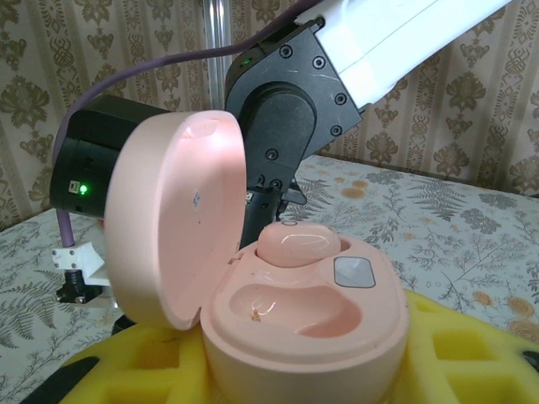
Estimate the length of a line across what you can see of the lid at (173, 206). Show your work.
Actual size ≈ 3.6 cm
Edges: (170, 324), (177, 112)
Size in the image = √((177 - 170)² + (324 - 112)²) = 212 px
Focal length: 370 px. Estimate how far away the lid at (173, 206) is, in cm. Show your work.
Distance from the camera = focal length × actual size / size in the image = 370 × 3.6 / 212 = 6.3 cm
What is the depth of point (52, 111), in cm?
54.6
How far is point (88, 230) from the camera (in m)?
0.51
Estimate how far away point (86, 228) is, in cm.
51.1
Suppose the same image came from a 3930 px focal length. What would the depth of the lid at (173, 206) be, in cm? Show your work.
Distance from the camera = focal length × actual size / size in the image = 3930 × 3.6 / 212 = 66.7 cm
